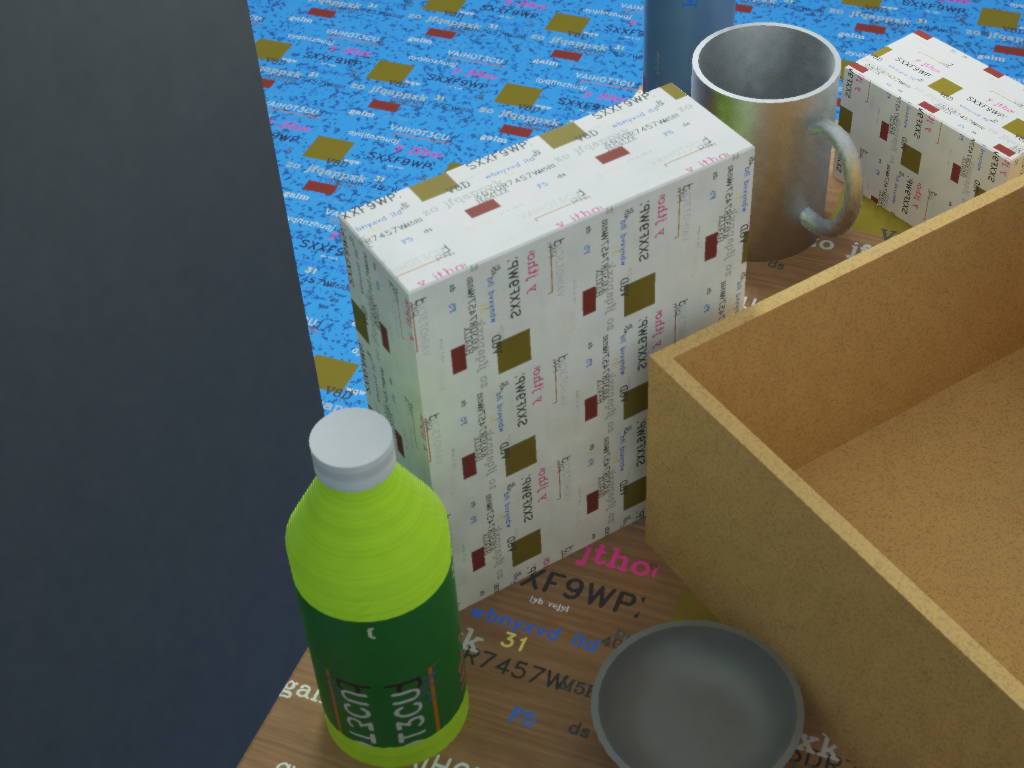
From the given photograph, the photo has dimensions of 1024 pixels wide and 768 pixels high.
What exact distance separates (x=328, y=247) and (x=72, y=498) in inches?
47.36

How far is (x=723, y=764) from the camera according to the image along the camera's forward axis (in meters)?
0.639

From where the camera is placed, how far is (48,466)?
100.1 centimetres

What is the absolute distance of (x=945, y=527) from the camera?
0.725m

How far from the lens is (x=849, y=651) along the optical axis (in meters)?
0.604

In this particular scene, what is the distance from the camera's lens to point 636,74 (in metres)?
2.489

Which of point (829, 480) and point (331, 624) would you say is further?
point (829, 480)

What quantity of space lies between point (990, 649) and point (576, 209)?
270 millimetres

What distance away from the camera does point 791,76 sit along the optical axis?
34.31 inches

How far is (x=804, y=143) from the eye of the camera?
82.4cm

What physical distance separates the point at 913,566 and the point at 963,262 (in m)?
0.145

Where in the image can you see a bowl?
(697,700)

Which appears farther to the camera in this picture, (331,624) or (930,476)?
(930,476)

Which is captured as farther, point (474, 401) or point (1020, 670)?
point (1020, 670)

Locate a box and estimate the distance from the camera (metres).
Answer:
[545, 320], 0.620 metres

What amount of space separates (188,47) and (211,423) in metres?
0.299

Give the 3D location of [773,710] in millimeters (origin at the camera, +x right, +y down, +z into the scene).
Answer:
(110, 137, 651)

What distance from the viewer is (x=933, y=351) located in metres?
0.762

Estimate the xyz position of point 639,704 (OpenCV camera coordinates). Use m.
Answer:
(0.054, 0.137, 0.661)
